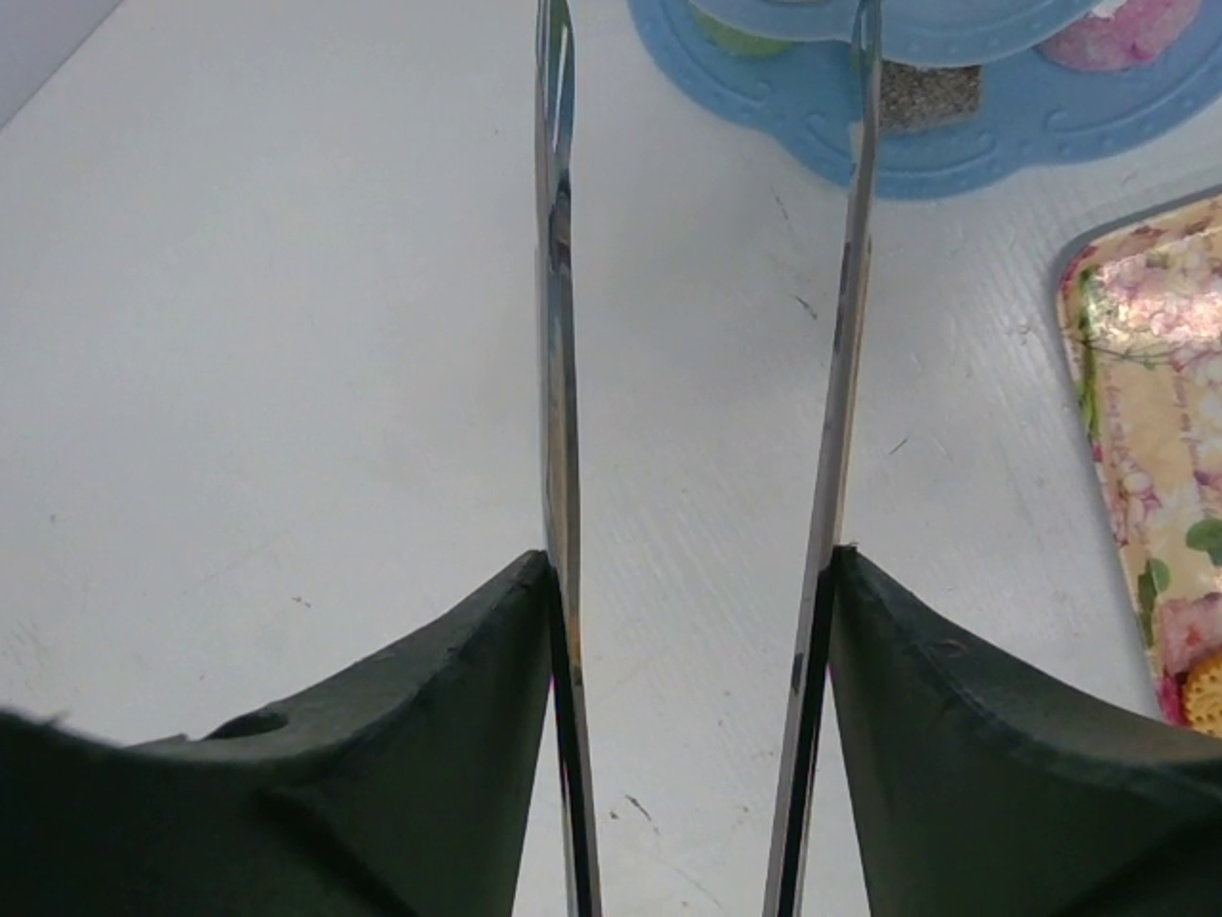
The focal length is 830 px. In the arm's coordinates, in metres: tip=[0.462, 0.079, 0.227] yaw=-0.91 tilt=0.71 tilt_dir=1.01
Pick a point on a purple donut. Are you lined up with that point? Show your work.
Purple donut: at (1121, 37)
Spot straight below the gripper: (837, 403)
Gap right in the picture ≈ 0.090 m
Gap up in the picture ≈ 0.126 m
Picture right, in the arm's axes = (cos(yaw), sin(yaw)) = (cos(-0.91), sin(-0.91)) = (0.614, -0.790)
Picture up, in the arm's axes = (-sin(yaw), cos(yaw)) = (0.790, 0.614)
Move = gap right × picture right + gap up × picture up = 0.090 × (0.614, -0.790) + 0.126 × (0.790, 0.614) = (0.155, 0.006) m
Goal = tip + move = (0.462, 0.079) + (0.155, 0.006) = (0.617, 0.085) m
Distance to move = √(0.155² + 0.006²) = 0.155 m
Lined up (within 0.02 m)? 0.155 ≥ 0.02, so no
